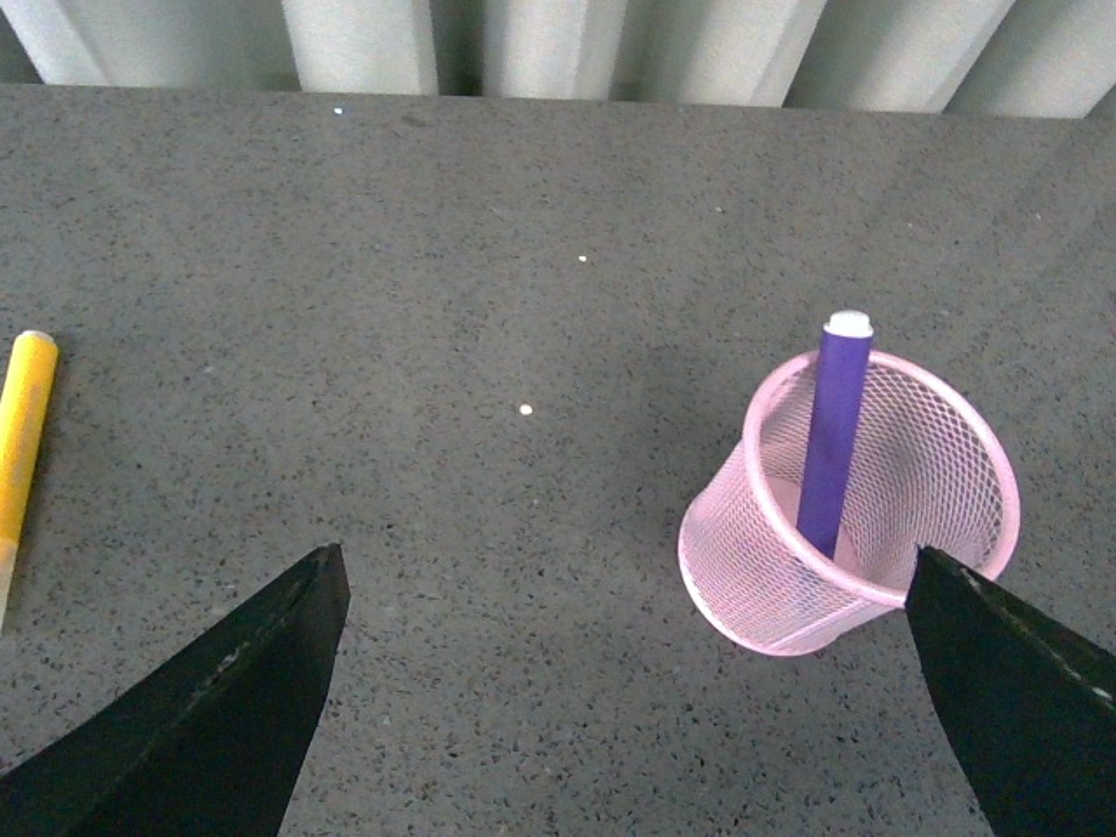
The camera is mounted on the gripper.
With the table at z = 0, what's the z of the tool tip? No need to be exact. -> About 18 centimeters.
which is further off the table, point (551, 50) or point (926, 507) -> Point (926, 507).
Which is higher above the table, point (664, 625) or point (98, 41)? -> Point (98, 41).
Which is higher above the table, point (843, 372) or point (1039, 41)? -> Point (843, 372).
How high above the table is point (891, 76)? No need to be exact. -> About 2 centimeters.
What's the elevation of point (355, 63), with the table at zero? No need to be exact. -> About 2 centimeters.
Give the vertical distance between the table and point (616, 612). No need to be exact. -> About 0 centimeters.
